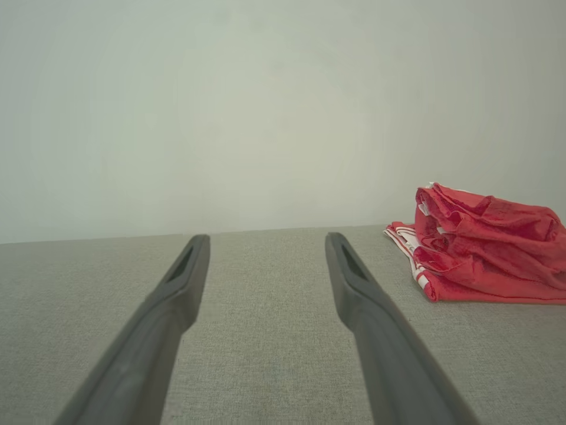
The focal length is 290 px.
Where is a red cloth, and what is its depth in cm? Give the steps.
Pixel: (496, 252)
Edge pixels: (503, 301), (506, 200)
Apparent size = √((506 - 503)² + (301 - 200)²) = 101 px
True size ≈ 10.5 cm
Distance from the camera = focal length × true size / apparent size = 290 × 10.5 / 101 = 30.1 cm
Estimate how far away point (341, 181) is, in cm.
63.0
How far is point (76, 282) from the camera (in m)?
0.362
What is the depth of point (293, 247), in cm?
42.8
